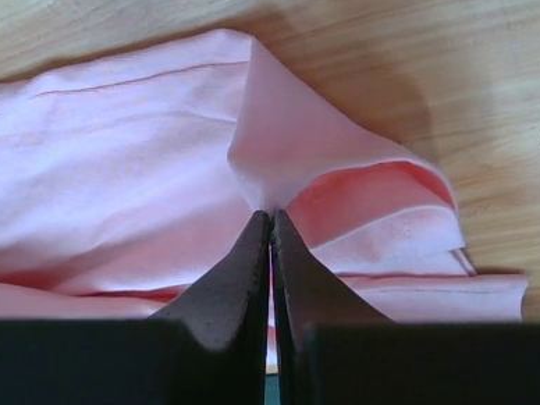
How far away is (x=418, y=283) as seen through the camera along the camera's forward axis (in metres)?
0.27

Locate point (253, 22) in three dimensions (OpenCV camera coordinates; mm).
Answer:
(-5, -57, 168)

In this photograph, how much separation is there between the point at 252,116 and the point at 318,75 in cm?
2.7

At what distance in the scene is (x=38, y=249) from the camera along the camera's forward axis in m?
0.29

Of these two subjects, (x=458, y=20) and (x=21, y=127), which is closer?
(x=458, y=20)

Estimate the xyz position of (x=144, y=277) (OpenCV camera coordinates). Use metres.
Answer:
(-0.064, 0.038, 0.279)

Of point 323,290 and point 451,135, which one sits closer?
point 323,290

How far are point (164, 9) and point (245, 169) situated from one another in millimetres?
58

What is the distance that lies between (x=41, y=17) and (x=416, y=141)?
0.14 meters

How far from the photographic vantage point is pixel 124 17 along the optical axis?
0.17 meters

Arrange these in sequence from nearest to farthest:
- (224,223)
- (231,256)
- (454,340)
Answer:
(454,340) → (231,256) → (224,223)

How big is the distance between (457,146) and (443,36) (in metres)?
0.05

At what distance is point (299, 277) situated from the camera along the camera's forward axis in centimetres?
9.8

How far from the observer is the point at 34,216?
0.873ft

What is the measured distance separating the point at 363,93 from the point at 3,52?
0.424ft

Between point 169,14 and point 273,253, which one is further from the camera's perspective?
point 169,14

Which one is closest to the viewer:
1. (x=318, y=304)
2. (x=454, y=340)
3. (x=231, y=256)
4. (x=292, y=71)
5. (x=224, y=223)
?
(x=454, y=340)

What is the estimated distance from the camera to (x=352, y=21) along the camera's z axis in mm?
163

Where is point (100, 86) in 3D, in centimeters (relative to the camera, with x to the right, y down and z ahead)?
(-6.2, -4.3, 19.5)

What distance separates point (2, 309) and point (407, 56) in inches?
9.69

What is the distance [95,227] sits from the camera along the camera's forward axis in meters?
0.27

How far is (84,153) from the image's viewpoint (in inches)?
8.88

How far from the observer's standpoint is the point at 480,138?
0.642 feet
